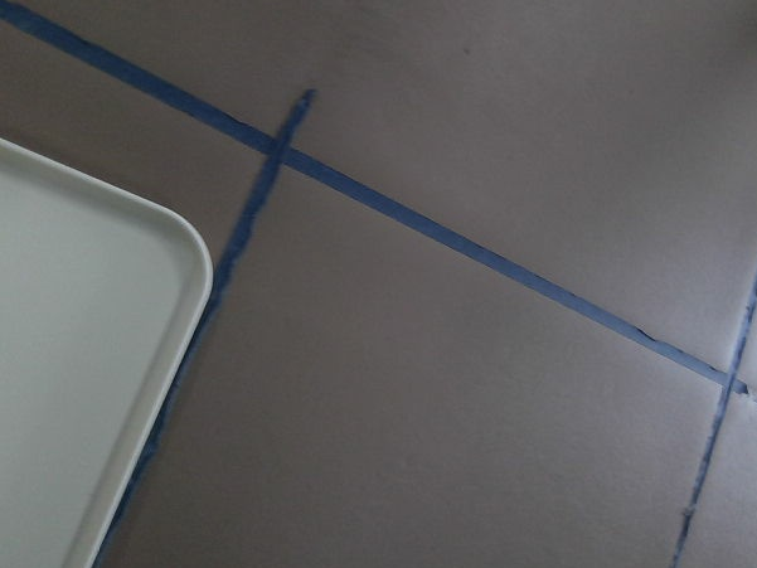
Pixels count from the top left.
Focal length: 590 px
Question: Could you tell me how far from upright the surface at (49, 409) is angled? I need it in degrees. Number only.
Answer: 89

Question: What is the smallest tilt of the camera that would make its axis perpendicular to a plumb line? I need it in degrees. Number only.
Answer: 67

